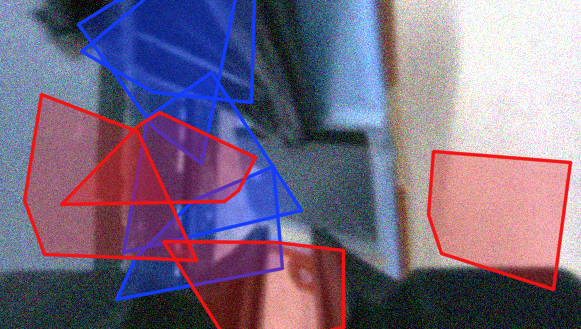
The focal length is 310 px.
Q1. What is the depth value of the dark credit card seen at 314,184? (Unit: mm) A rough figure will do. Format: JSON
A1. {"result_mm": 153}

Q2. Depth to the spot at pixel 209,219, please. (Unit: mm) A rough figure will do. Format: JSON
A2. {"result_mm": 240}

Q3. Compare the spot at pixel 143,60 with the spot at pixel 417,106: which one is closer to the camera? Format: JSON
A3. {"result": "spot at pixel 143,60"}

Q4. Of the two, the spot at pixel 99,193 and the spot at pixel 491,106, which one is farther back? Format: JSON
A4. {"result": "spot at pixel 99,193"}

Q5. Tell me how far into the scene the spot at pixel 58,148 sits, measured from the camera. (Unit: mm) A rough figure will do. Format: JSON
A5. {"result_mm": 331}

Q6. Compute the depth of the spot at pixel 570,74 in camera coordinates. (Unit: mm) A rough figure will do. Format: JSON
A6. {"result_mm": 132}

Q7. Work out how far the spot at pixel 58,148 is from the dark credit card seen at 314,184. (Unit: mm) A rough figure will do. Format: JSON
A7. {"result_mm": 316}

